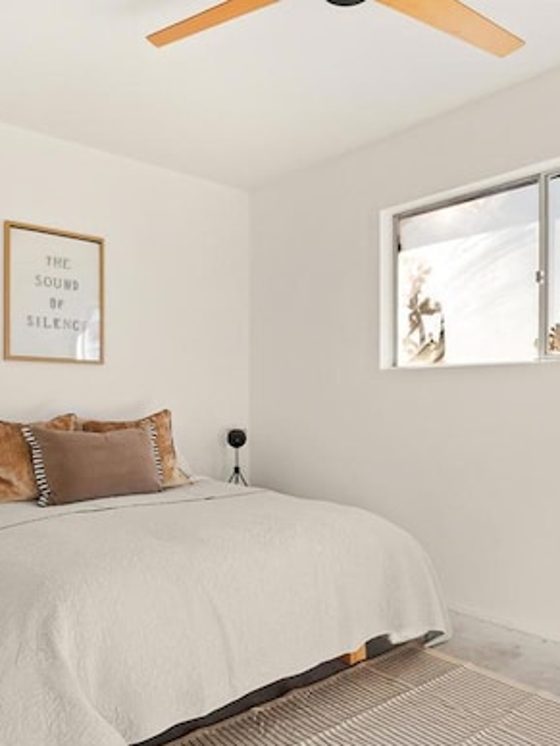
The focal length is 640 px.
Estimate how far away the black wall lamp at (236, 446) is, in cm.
424.2
